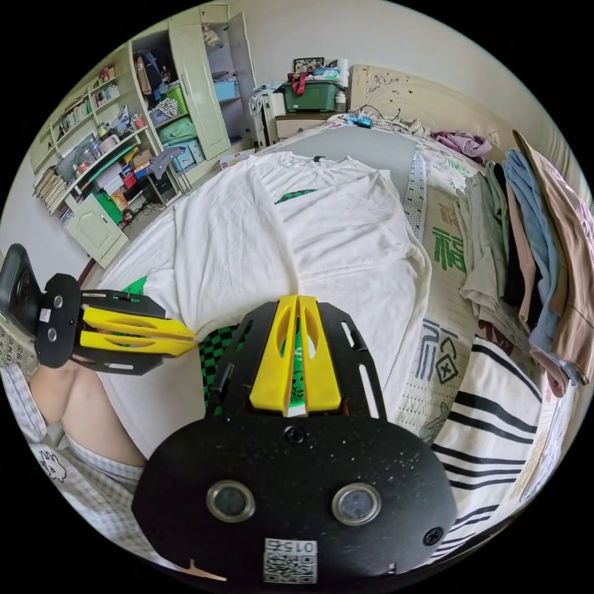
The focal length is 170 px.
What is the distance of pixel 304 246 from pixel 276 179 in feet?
0.905

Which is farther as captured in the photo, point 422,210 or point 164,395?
point 422,210

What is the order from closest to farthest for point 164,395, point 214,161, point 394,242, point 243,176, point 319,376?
point 319,376
point 164,395
point 394,242
point 243,176
point 214,161

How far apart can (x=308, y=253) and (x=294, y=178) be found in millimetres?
276

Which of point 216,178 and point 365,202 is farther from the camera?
point 216,178

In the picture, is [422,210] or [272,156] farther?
[272,156]

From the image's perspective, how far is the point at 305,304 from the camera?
0.363 ft

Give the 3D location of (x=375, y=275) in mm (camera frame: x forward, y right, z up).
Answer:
(222, 109, 33)

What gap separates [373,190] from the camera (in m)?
0.312

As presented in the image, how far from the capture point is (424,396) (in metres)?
0.157

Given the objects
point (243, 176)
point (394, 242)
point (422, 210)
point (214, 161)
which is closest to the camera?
point (394, 242)

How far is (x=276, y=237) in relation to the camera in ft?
0.847

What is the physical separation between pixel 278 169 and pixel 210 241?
1.028 feet

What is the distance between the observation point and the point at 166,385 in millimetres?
176

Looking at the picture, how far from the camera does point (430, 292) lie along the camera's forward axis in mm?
216

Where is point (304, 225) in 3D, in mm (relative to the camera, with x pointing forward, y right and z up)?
(268, 15, 119)

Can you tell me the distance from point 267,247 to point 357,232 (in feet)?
0.453

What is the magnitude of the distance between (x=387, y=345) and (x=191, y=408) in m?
0.243

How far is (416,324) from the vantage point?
0.190 metres

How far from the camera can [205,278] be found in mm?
235

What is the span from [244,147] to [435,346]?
3.129 metres

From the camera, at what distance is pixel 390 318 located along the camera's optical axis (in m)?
0.196

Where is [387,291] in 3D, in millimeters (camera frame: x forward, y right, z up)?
(211, 121, 10)
